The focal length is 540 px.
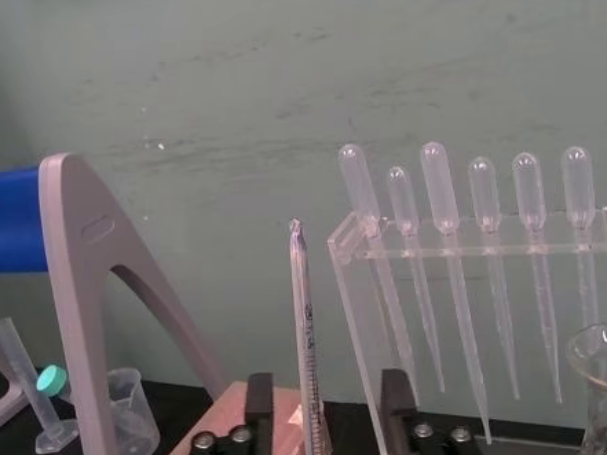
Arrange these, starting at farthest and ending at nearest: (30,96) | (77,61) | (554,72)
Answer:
(30,96), (77,61), (554,72)

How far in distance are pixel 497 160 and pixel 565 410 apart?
1.021 ft

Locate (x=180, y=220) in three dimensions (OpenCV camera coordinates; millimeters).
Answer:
(-191, -11, 841)

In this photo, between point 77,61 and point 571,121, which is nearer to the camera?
point 571,121

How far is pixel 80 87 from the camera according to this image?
31.86 inches

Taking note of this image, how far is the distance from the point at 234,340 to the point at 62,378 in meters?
0.492

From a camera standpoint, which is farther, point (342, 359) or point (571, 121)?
point (342, 359)

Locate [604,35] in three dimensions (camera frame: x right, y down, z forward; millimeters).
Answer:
(283, -181, 502)

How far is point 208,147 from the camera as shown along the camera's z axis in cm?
75.6

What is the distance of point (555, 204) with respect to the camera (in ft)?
1.915

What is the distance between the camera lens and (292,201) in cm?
73.5

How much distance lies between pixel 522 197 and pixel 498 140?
1.048ft

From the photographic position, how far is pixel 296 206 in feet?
2.417

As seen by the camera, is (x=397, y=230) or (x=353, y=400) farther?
(x=353, y=400)

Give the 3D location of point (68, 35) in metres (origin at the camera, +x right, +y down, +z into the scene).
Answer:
(-0.346, -0.283, 0.775)

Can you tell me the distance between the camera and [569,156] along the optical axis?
272 millimetres

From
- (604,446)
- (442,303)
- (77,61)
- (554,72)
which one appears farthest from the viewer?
(77,61)

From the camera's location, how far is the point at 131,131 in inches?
31.68

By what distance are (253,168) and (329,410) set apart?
366 mm

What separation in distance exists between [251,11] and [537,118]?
1.147 ft

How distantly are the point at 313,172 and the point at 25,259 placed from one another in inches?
16.11

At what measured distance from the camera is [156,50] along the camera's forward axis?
72.3 cm

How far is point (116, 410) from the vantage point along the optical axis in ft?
1.514
